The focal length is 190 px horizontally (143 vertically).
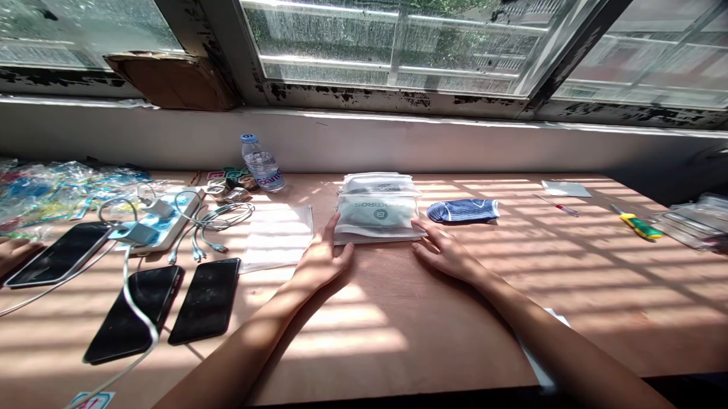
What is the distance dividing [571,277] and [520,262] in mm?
93

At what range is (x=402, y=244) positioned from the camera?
417 mm

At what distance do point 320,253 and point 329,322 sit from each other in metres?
0.143

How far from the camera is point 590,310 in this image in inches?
12.48

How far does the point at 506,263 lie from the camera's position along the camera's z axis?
1.250 ft

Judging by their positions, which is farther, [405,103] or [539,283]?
[405,103]

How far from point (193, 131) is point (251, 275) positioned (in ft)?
1.673

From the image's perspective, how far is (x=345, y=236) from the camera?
408mm

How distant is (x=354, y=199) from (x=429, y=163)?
34.8 cm

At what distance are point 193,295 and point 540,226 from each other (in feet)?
2.536

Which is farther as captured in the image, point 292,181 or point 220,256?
point 292,181

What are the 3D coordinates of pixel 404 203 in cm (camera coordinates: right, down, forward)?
(9.1, -0.5, 41.4)

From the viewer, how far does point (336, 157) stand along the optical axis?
585 mm

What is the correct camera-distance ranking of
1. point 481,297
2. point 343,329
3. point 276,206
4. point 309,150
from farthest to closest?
1. point 309,150
2. point 276,206
3. point 481,297
4. point 343,329

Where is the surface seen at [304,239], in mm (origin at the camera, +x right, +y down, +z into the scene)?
(-134, 103, 424)

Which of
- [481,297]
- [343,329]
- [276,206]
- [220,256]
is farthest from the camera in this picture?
[276,206]

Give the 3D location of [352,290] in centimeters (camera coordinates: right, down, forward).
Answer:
(-2.1, 20.7, 34.0)

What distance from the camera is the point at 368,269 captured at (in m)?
0.371

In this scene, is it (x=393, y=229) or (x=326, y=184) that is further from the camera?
(x=326, y=184)

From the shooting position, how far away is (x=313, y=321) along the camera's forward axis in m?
0.302

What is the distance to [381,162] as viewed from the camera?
60.5 cm

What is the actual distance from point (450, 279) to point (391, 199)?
24.4 centimetres

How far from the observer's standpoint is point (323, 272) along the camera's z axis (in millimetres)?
312
